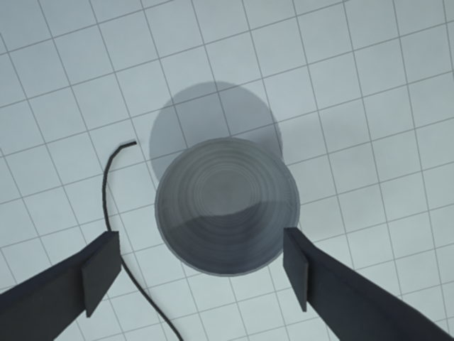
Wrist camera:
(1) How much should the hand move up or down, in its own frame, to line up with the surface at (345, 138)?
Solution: 45 millimetres up
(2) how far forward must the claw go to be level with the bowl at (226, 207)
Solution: 191 millimetres
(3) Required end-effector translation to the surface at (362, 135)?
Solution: 169 millimetres right / 49 millimetres up / 190 millimetres forward
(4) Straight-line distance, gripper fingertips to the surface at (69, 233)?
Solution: 268 millimetres
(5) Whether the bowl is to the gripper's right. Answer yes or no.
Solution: yes
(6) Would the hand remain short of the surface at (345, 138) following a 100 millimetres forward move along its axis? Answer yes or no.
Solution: yes
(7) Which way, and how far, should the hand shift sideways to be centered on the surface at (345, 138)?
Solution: 150 millimetres right
